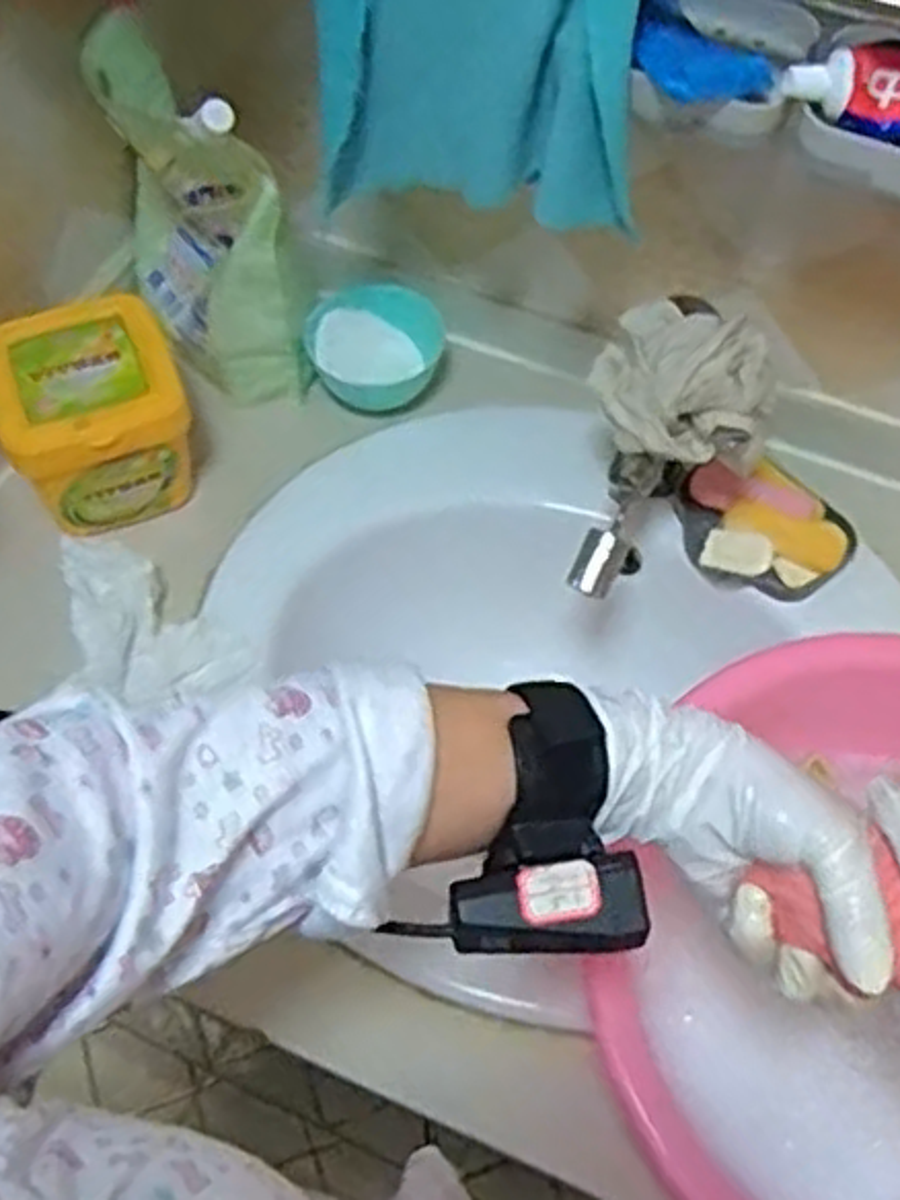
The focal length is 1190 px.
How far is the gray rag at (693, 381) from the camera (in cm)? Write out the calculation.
Edge pixels: (589, 381), (774, 381)
Actual size ~ 11.1 cm
Apparent size = 774 - 589 = 185 px
Depth = focal length * actual size / apparent size = 1190 * 11.1 / 185 = 71.4 cm
